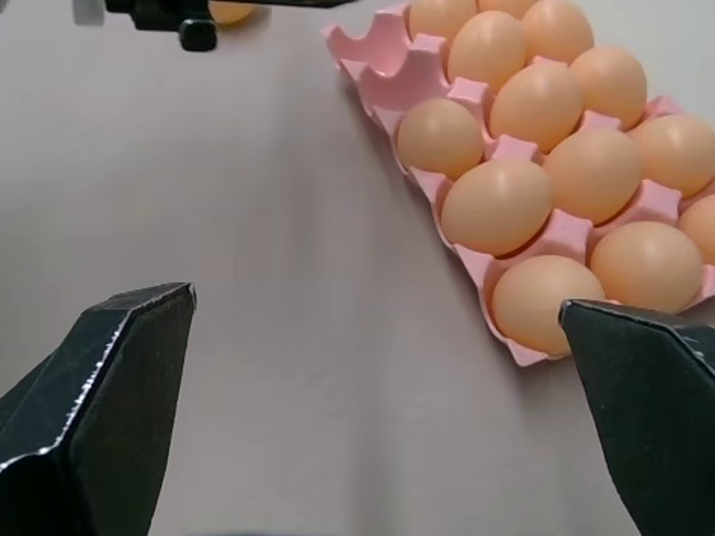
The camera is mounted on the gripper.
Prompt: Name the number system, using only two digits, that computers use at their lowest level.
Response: Binary

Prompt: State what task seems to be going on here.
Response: Handling eggs with a gripper, perhaps filling or emptying a tray.

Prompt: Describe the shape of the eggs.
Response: The eggs are rounded ovals.

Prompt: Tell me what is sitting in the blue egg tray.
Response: Eggs, but the tray is pink.

Prompt: The pink carton located at (354, 41) vs the spot at (520, 393): is the first one farther from the camera? Write 1 for yes and 0 for no.
Response: 1

